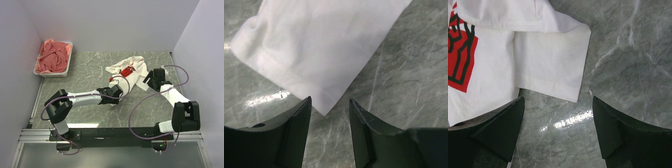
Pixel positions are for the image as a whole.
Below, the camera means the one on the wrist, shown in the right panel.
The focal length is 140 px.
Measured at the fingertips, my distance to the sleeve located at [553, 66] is 8 cm.
